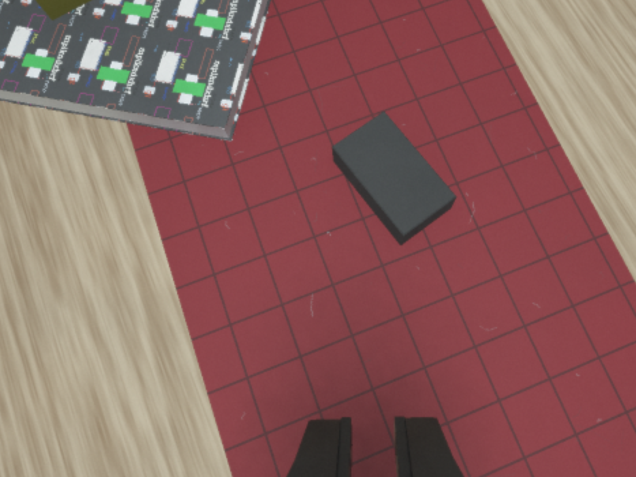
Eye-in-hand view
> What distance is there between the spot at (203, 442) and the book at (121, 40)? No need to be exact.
about 259 millimetres
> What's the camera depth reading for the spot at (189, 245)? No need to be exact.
about 362 millimetres
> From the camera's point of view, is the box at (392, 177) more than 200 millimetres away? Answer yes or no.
yes
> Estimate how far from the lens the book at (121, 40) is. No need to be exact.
about 382 millimetres
